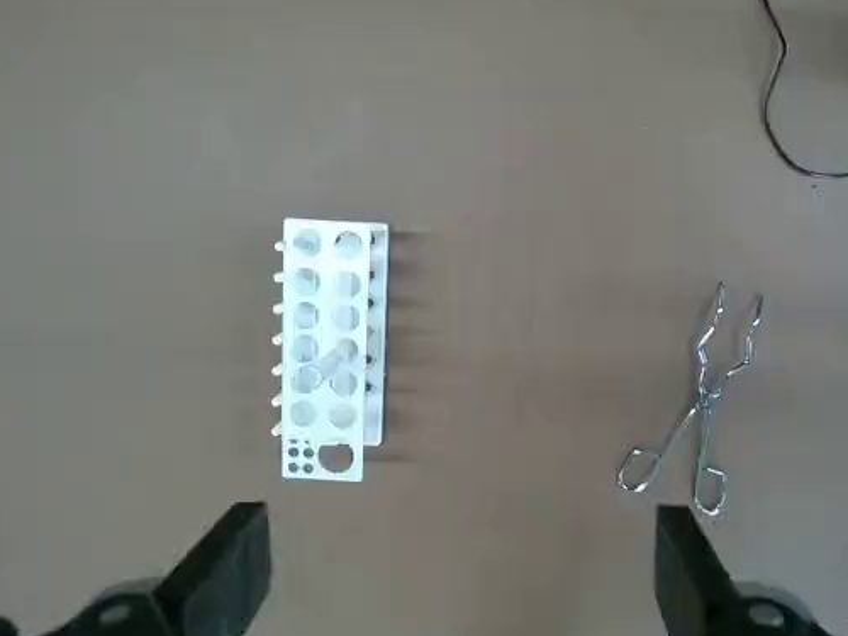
Estimate the actual length of the white test tube rack at pixel (x=333, y=351).
[A] 10.4 cm
[B] 4.9 cm
[C] 21.9 cm
[D] 46.5 cm
Answer: C
Please tell me the depth of the white test tube rack at pixel (x=333, y=351) as seen from the camera.
[A] 55.1 cm
[B] 27.2 cm
Answer: A
